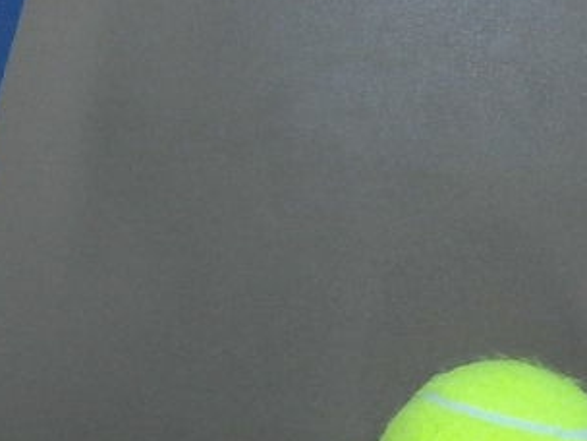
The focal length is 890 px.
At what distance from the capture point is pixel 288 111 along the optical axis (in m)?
0.28

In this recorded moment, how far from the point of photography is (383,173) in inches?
10.85

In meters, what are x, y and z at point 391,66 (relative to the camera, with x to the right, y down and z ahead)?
(0.031, -0.048, 0.279)

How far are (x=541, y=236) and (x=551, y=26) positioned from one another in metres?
0.07

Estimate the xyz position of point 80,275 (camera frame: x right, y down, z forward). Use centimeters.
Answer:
(-6.4, 1.6, 27.5)

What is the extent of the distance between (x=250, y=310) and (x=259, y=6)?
95 millimetres

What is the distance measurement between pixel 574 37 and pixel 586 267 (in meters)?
0.07

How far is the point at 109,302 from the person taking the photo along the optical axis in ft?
0.90

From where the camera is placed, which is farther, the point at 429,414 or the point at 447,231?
the point at 447,231

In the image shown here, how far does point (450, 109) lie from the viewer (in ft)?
0.91

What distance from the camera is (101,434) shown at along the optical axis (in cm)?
27.1

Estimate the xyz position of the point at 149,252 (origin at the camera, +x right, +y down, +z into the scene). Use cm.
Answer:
(-4.3, 0.9, 27.5)

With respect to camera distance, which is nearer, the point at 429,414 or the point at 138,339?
the point at 429,414

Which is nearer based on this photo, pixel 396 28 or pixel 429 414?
pixel 429 414

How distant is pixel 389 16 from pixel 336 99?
1.26 inches

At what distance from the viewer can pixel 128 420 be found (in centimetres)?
27.1

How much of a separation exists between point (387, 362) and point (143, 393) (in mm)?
73

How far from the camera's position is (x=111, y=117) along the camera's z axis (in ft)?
0.92

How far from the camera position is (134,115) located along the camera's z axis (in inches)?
10.98

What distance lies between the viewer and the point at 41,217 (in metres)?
0.28

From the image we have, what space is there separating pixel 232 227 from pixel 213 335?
3.3 cm
